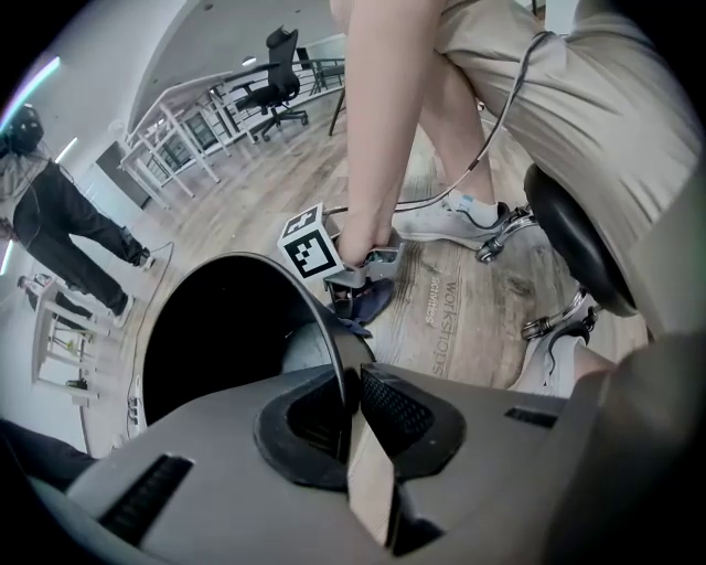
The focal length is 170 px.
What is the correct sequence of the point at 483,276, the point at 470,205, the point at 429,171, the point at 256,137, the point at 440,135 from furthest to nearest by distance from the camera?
the point at 256,137 → the point at 429,171 → the point at 483,276 → the point at 470,205 → the point at 440,135

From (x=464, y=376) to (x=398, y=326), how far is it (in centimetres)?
15.8

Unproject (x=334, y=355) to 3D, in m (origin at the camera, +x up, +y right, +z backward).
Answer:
(-0.040, -0.011, -0.084)

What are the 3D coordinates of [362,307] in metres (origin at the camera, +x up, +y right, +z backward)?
(-0.050, 0.014, -0.316)

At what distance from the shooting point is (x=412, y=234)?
388 mm

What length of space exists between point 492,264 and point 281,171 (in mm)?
955

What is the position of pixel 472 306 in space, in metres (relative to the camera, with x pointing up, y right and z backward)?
(-0.052, 0.242, -0.300)

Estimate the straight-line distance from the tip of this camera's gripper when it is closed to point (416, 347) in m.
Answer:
0.221

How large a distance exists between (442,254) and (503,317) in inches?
7.60

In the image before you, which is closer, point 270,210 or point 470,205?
point 470,205

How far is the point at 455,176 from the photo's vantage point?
26.5cm

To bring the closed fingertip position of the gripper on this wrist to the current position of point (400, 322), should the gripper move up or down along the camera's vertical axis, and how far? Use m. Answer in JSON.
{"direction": "down", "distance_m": 0.029}

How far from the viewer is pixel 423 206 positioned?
34.8 cm

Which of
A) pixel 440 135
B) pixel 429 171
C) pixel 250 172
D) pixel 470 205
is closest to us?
pixel 440 135

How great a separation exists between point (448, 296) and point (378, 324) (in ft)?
0.515

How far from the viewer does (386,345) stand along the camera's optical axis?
30.2 centimetres

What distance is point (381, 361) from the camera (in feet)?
0.954

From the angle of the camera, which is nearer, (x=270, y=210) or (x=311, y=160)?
(x=270, y=210)

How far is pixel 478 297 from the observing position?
0.305 metres

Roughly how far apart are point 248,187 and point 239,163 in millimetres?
572

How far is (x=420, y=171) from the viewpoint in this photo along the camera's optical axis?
0.529 metres

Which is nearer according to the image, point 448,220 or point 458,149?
point 458,149

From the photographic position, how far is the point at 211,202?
0.779 m

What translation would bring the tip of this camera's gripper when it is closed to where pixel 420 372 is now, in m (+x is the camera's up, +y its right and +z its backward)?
(-0.112, 0.111, -0.158)

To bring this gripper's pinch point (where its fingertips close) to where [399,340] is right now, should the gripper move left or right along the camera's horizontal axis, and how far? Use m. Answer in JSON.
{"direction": "right", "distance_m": 0.077}

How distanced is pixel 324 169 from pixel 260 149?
921 millimetres

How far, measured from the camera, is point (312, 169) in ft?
2.170
